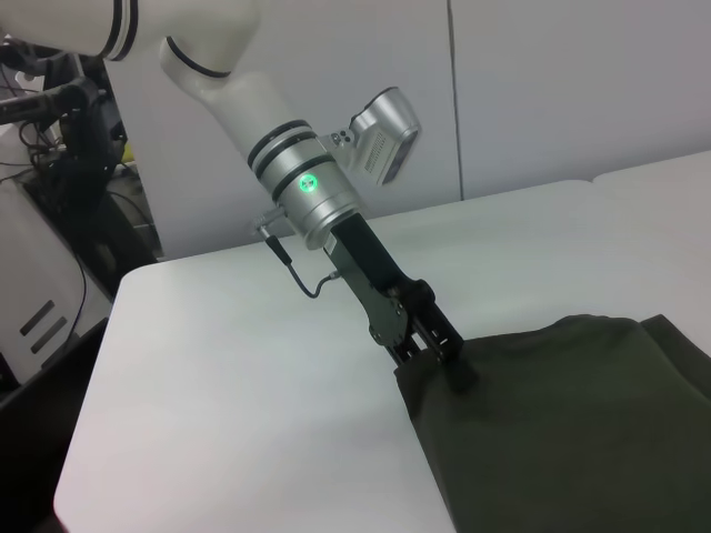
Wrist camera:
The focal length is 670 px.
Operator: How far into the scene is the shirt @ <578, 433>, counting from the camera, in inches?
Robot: It's 18.0 inches away.
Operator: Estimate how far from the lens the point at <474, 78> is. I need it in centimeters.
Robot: 80.3 centimeters.
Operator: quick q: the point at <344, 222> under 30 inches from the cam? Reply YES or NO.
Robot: YES
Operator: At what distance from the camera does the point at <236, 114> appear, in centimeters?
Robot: The depth is 46.8 centimeters.
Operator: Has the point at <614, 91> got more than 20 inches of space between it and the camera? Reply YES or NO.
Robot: YES
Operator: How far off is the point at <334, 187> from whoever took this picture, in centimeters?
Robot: It's roughly 46.9 centimeters from the lens.
